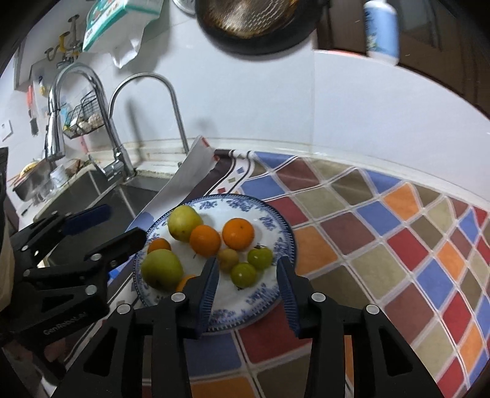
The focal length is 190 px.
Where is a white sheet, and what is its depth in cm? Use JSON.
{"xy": [183, 180], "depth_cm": 33.5}
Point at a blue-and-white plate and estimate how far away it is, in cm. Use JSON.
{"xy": [275, 220], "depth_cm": 26.0}
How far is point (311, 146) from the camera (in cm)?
33.5
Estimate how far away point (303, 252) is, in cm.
22.9
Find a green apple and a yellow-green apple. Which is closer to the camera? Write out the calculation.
Green apple: pixel (162, 269), depth ~ 17.8 cm
Yellow-green apple: pixel (183, 222), depth ~ 23.2 cm
Depths: 17.8 < 23.2
Closer: green apple
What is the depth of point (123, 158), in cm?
43.9
